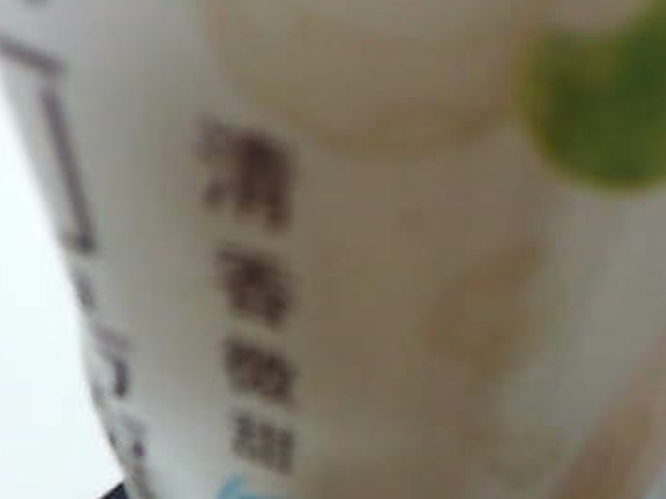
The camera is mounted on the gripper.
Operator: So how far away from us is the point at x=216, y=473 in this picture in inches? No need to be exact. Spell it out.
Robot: two inches
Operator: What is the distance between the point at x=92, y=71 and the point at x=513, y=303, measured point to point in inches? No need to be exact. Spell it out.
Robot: one inch
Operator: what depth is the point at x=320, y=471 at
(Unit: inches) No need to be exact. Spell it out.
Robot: two inches
